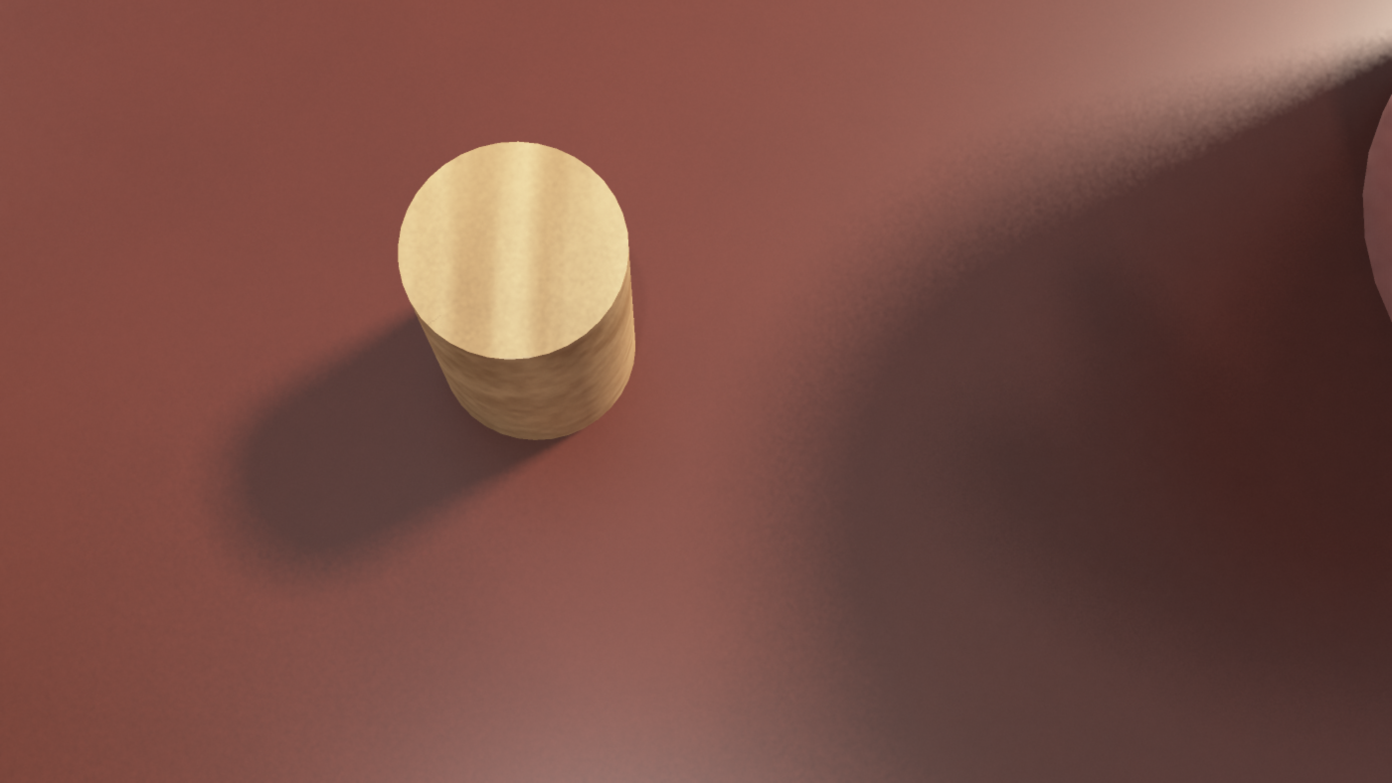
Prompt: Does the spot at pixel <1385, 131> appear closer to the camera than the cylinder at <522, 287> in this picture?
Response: Nope

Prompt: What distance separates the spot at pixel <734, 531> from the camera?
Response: Approximately 0.233 meters

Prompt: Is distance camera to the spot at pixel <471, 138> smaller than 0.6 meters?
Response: Yep

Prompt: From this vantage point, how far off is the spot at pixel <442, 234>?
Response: Approximately 0.201 meters

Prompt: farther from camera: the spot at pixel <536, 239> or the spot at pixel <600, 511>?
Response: The spot at pixel <600, 511>

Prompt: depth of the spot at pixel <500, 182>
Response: Approximately 0.203 meters

